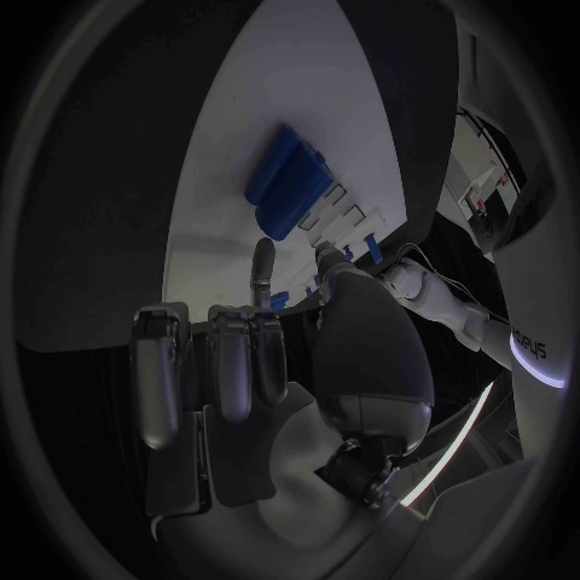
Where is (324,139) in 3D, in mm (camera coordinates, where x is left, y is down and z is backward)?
(-27, -85, -96)

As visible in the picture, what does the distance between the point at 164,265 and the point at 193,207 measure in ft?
0.222

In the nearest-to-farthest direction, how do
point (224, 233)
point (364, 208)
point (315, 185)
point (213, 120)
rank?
point (213, 120) → point (315, 185) → point (224, 233) → point (364, 208)

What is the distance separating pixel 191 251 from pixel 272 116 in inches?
4.49

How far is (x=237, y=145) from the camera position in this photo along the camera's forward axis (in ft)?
0.266

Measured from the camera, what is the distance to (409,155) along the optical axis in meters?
0.133

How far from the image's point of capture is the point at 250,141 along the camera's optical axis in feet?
0.271

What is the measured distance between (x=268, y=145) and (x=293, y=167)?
0.021 metres

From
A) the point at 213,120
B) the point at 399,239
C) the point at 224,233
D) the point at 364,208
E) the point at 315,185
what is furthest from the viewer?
the point at 399,239

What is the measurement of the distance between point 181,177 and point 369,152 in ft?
0.494

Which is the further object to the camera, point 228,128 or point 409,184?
point 409,184

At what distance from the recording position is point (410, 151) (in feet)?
0.422

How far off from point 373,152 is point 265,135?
103 mm

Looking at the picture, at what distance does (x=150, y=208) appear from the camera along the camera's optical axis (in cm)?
8.7

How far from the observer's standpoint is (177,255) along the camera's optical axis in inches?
5.17

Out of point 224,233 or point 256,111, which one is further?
point 224,233

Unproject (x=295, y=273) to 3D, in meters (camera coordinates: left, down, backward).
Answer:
(-0.016, -0.022, -0.284)

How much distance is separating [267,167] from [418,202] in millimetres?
337

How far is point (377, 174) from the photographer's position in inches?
5.67

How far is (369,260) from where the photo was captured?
1.488ft

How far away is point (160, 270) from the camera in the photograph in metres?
0.137

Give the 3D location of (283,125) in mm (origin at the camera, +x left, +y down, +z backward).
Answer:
(2, -78, -79)

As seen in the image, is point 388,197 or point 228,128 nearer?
point 228,128
